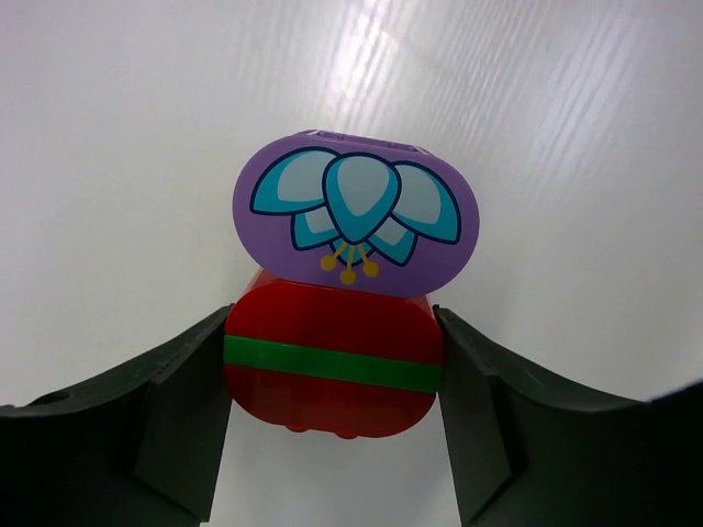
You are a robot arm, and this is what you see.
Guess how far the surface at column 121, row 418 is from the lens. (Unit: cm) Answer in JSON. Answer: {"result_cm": 7.1}
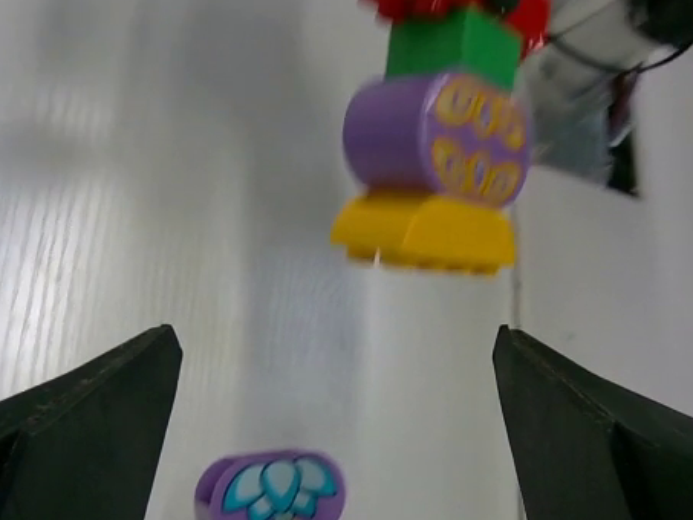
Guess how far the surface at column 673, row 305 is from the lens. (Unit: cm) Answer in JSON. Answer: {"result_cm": 45.8}
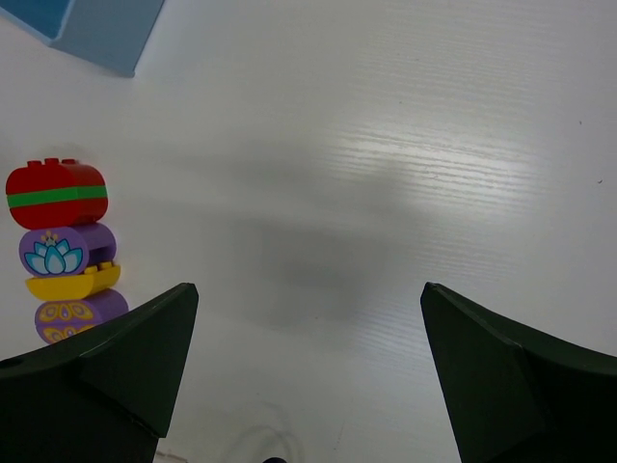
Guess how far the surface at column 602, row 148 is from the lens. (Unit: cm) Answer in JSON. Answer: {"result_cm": 24.0}
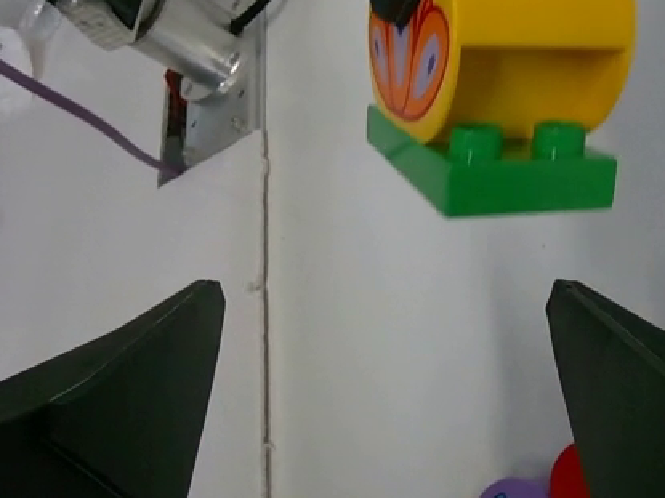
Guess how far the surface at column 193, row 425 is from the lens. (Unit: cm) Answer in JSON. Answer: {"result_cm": 13.6}
